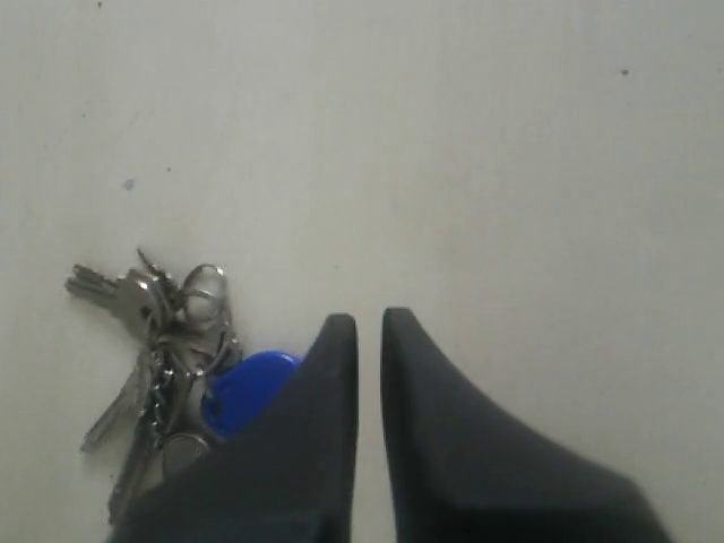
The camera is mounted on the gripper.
**what depth is the round blue fob at column 243, row 389 at
(in centimeters) Format: JSON**
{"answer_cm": 17.0}

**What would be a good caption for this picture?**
A gripper reaches over a bunch of keys with a blue fob on a pale surface.

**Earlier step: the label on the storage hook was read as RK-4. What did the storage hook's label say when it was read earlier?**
RK-4

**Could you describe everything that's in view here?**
A bunch of silver-coloured metal keys with a round blue fob lies on a pale surface marked with a few dark specks. Two dark gripper fingers reach in from the bottom, and one of them partly covers the fob. The rest of the surface is mostly empty.

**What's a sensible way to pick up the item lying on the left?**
Grip the fob or ring firmly.

**Work out how far the keys at column 153, row 352 is from the round blue fob at column 243, row 389. (in centimeters) Format: JSON**
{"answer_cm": 3.5}

**Checking: how far is the keys at column 153, row 352 from my camera right now? (in centimeters) Format: JSON**
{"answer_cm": 18.1}

